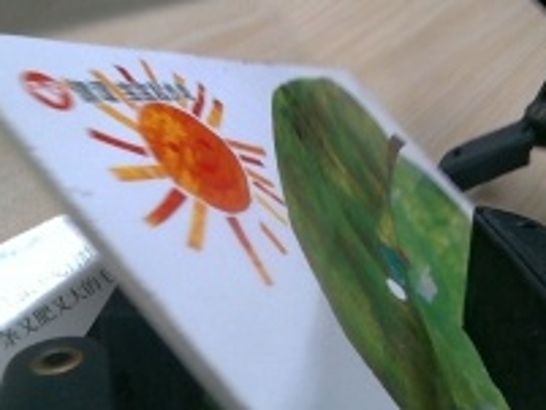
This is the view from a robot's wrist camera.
Question: For this image, is the spot at [23, 281] less than 4 inches away from the camera?
(a) No
(b) Yes
Answer: (a)

Question: For this image, is the spot at [452, 31] less than 10 inches away from the camera?
(a) Yes
(b) No
Answer: (b)

Question: For this image, is the spot at [14, 194] less than 3 inches away from the camera?
(a) No
(b) Yes
Answer: (a)

Question: For this image, is the spot at [150, 44] less than 4 inches away from the camera?
(a) No
(b) Yes
Answer: (a)

Question: For this image, is the spot at [316, 63] less than 7 inches away from the camera?
(a) Yes
(b) No
Answer: (b)

Question: For this image, is the spot at [129, 25] less than 5.9 inches away from the camera?
(a) No
(b) Yes
Answer: (a)

Question: Estimate the distance from the camera to the spot at [215, 50].
(a) 8.8 inches
(b) 13.5 inches
(c) 20.6 inches
(d) 5.8 inches
Answer: (a)

